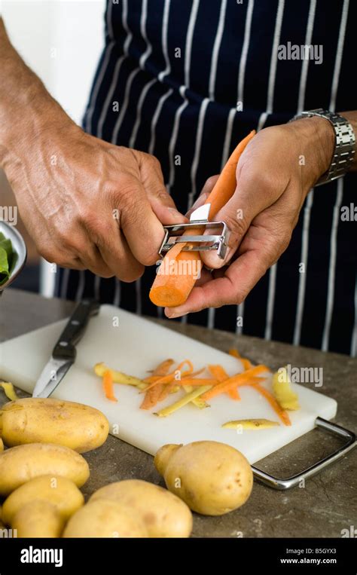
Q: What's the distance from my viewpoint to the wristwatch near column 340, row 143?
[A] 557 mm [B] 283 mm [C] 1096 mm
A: C
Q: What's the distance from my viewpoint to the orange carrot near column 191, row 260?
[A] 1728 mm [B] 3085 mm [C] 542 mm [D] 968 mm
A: D
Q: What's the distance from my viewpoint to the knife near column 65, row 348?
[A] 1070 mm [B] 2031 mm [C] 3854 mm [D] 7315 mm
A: A
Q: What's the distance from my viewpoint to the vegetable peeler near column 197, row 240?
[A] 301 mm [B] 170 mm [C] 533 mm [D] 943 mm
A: D
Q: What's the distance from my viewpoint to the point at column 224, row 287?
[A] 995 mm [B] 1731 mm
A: A
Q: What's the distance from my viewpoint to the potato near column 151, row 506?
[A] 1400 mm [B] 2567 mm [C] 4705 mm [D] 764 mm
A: D
